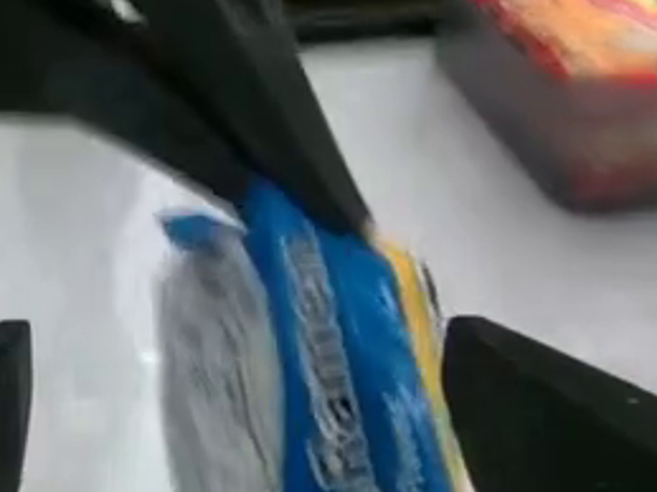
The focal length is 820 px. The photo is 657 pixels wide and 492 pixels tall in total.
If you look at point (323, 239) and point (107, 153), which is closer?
point (323, 239)

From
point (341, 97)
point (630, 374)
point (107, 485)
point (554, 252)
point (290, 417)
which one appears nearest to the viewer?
point (290, 417)

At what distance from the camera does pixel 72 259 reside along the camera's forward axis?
373 millimetres

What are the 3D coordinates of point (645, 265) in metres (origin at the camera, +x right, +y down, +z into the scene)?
(0.144, 0.008, 0.424)

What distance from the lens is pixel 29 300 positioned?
1.152ft

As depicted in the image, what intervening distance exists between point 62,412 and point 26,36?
215 mm

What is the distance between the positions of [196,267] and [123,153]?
0.316m

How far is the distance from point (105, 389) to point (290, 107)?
22.2cm

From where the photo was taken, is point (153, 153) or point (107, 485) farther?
point (107, 485)

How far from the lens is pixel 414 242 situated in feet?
1.359

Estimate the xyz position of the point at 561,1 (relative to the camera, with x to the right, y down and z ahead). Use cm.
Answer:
(12.2, -13.3, 47.3)

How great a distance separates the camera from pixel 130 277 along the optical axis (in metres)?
0.370

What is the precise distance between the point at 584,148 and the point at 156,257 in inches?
8.31

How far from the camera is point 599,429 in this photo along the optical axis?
0.082 metres

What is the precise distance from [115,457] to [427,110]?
0.942 ft

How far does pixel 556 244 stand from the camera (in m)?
0.427

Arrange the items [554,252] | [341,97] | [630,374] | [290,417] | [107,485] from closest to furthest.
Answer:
[290,417] → [107,485] → [630,374] → [554,252] → [341,97]

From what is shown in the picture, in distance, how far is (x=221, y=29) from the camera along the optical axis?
0.426 ft

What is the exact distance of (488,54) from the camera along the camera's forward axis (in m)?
0.478

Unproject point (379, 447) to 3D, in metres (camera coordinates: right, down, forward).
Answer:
(0.007, 0.029, 0.124)

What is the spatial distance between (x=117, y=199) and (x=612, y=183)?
0.243 m

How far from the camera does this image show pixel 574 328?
38.7 centimetres

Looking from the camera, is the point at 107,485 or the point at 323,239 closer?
the point at 323,239
